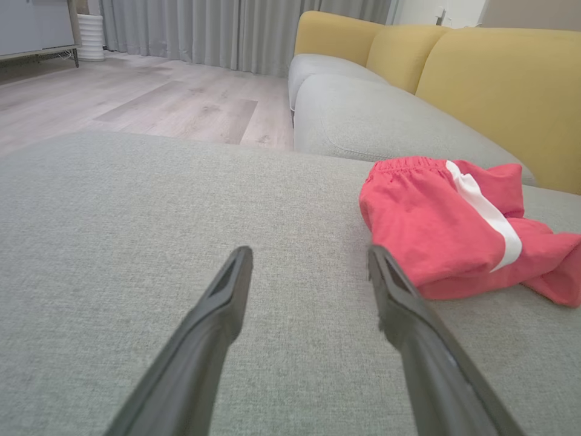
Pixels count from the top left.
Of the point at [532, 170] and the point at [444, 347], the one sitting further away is the point at [532, 170].
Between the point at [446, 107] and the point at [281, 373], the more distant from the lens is the point at [446, 107].
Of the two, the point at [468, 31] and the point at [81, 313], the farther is the point at [468, 31].
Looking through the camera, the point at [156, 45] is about 3326 mm away.
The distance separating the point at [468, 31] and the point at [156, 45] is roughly 3238 mm.
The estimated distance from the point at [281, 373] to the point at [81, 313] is 124 mm.
